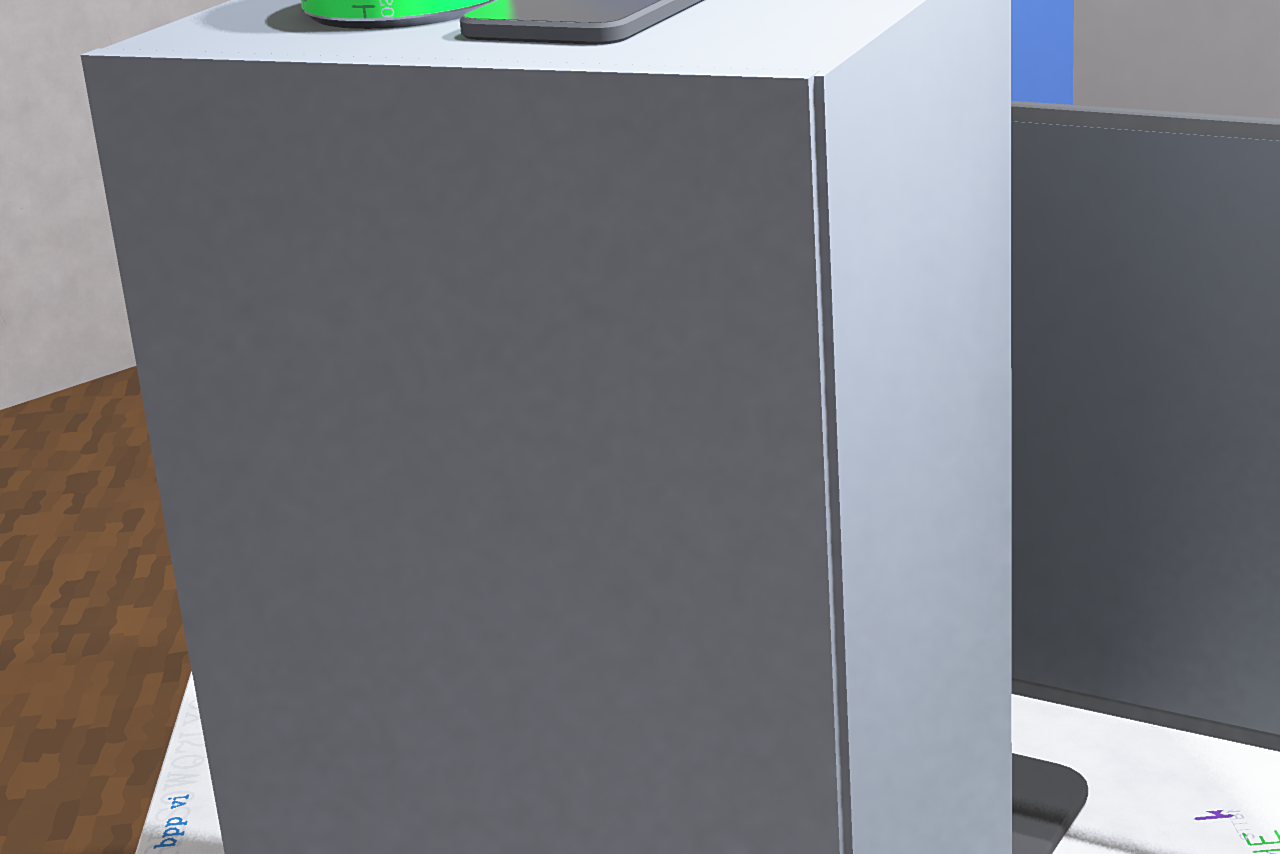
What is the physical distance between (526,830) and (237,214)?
0.286m

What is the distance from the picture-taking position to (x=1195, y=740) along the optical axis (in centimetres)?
134.7

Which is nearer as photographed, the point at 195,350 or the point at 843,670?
the point at 843,670

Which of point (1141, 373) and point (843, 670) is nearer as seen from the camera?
point (843, 670)

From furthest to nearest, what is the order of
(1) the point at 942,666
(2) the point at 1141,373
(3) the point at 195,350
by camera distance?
(2) the point at 1141,373 → (1) the point at 942,666 → (3) the point at 195,350

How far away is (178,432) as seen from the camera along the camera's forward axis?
86.7 cm

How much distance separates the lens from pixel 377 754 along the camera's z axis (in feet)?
2.930

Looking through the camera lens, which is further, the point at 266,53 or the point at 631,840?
the point at 631,840

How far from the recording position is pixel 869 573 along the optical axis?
79.9cm

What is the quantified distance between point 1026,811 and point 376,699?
538 mm

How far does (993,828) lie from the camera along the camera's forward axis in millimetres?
1042

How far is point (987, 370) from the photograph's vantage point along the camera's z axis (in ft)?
3.079

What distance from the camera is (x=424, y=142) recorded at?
2.499 ft

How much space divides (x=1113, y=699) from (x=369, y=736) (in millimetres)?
480

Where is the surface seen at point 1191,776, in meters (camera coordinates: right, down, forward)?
(0.351, 0.223, 1.309)

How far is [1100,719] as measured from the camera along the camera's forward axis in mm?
1378

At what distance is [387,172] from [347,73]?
39mm

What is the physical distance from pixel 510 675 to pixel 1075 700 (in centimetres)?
46.1

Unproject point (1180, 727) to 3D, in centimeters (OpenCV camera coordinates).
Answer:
(30.4, 16.9, 115.8)

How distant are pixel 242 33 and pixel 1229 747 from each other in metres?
0.829

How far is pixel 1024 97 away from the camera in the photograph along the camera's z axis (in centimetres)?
210.7

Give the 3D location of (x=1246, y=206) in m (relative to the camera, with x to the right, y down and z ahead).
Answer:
(0.303, -0.110, 1.025)

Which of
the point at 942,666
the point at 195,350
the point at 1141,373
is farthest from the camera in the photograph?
the point at 1141,373
